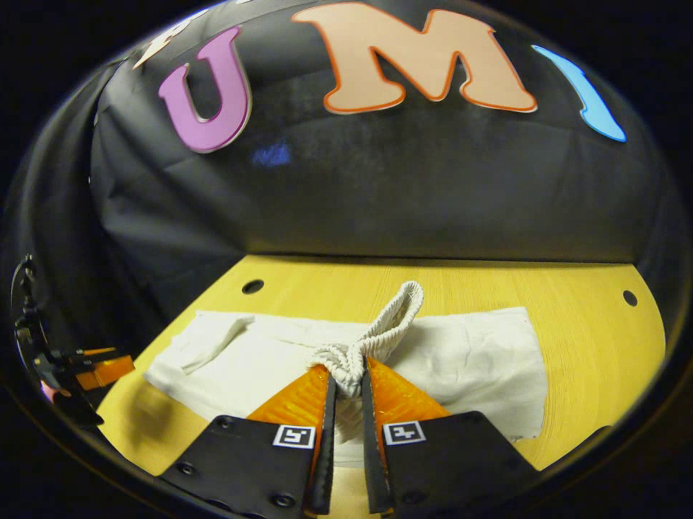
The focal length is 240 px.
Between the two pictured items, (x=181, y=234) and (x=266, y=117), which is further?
(x=181, y=234)

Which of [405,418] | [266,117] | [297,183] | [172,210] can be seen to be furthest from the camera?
[172,210]

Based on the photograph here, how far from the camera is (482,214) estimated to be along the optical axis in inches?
13.97

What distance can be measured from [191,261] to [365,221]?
544 mm

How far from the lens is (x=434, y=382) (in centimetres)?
19.3

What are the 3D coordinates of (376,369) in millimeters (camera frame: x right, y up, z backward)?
(17, -72, -119)

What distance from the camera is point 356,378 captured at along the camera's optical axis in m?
0.109

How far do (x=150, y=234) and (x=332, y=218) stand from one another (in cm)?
56.1

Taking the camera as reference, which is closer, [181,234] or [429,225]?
[429,225]

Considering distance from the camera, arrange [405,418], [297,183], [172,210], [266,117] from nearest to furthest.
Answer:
[405,418] < [266,117] < [297,183] < [172,210]

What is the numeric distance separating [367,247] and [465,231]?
0.204 m

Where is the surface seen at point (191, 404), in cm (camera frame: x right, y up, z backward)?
(-23.0, -24.1, -21.7)

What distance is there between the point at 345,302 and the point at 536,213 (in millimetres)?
411

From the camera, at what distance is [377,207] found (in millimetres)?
407

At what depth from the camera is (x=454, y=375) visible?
194mm

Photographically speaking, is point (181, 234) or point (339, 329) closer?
point (339, 329)

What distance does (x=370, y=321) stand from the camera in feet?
1.171

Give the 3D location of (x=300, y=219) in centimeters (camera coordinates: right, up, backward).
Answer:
(-9.5, 9.4, -46.6)

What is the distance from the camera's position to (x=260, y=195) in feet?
1.447

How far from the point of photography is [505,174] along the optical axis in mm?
292

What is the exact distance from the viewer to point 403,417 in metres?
0.070

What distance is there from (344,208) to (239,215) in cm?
25.3

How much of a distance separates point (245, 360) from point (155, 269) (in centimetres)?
58.9
